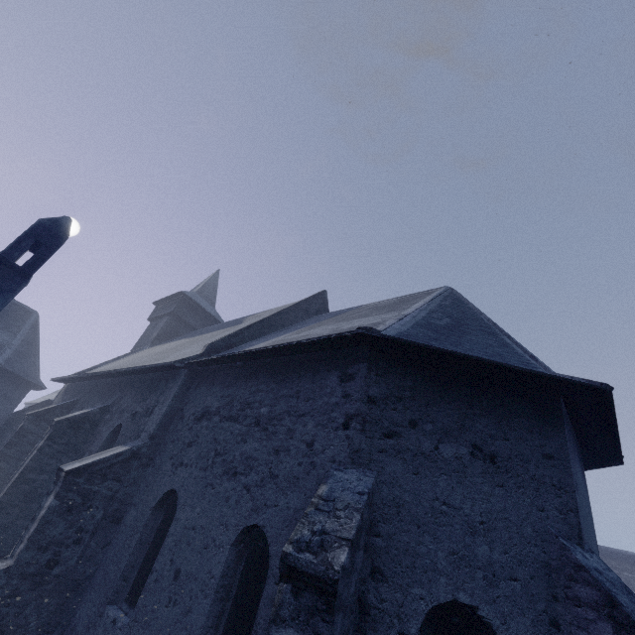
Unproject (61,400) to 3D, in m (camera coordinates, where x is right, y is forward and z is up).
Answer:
(-12.96, 16.05, -4.19)

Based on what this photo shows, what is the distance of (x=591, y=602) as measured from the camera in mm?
3711

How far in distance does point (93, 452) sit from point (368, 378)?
9.36 meters

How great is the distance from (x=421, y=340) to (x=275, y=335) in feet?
18.7

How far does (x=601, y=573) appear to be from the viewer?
3.94 meters

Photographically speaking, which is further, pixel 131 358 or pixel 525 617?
pixel 131 358

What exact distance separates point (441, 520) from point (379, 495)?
2.90ft

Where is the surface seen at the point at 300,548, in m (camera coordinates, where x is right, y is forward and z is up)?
(-0.19, 3.46, -2.51)

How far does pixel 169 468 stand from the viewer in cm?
750

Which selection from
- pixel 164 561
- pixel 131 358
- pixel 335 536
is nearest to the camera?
pixel 335 536

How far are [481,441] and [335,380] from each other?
255cm

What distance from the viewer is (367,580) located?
405 centimetres

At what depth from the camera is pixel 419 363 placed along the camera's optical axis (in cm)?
574

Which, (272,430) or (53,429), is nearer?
(272,430)

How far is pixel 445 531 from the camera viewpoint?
436 centimetres

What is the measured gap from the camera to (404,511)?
448 centimetres

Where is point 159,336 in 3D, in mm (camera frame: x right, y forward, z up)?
(-10701, 21469, -1308)

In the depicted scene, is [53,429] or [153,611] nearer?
[153,611]

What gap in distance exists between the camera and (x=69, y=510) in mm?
6828

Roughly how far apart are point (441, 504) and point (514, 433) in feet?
5.65

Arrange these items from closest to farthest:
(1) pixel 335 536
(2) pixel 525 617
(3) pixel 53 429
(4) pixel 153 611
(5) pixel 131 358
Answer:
(1) pixel 335 536 → (2) pixel 525 617 → (4) pixel 153 611 → (3) pixel 53 429 → (5) pixel 131 358

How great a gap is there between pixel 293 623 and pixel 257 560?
218cm

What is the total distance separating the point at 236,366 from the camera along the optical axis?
8.38 meters
